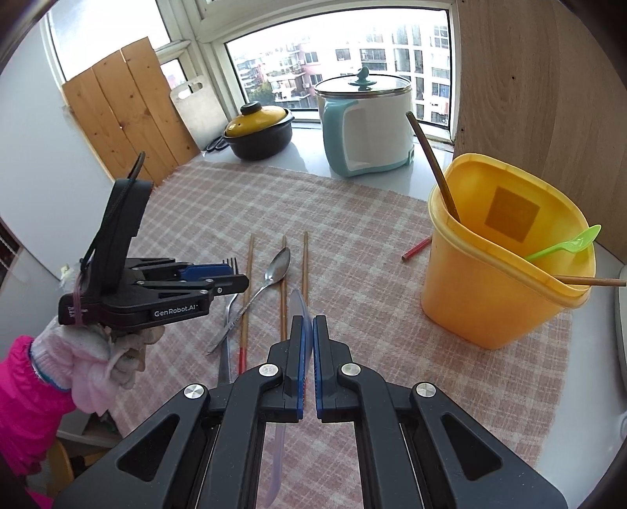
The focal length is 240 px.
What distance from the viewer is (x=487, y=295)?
5.25 inches

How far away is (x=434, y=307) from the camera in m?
0.203

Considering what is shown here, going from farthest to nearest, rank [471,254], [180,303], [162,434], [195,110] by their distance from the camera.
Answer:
[195,110]
[180,303]
[471,254]
[162,434]

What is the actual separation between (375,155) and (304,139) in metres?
0.242

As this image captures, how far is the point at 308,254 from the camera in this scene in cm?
31.3

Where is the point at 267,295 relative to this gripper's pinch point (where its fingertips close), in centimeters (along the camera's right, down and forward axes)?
(-5.2, 0.6, 15.9)

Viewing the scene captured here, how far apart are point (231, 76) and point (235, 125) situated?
0.325 meters

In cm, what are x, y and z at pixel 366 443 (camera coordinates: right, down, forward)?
(1.5, 4.8, 4.8)

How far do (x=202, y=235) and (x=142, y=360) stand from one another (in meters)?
0.259

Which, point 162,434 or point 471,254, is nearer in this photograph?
point 162,434

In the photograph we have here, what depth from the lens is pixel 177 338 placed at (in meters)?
0.274

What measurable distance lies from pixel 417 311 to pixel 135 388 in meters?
0.379

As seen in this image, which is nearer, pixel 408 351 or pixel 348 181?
pixel 408 351

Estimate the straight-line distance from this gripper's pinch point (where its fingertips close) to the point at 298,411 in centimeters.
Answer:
6.3

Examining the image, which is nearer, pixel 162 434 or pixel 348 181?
pixel 162 434

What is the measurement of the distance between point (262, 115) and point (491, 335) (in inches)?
21.42

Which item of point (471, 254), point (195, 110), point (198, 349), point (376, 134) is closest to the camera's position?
point (471, 254)

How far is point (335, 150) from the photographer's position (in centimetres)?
32.6

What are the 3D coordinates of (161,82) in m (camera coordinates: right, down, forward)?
(-0.408, -0.490, 0.431)

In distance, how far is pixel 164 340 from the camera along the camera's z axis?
0.276 metres

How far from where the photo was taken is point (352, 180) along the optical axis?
388 millimetres

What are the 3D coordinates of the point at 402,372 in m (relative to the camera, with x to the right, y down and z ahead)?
(0.090, 0.108, 0.202)

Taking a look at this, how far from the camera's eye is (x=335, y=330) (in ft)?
0.803

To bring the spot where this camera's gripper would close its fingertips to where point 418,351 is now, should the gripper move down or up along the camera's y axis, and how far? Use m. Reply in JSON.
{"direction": "down", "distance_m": 0.054}

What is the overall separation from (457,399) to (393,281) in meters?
0.151

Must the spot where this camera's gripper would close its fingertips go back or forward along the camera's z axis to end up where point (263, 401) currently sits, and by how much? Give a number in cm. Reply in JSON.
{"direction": "back", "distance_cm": 6.1}

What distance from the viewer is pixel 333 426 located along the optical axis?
0.185m
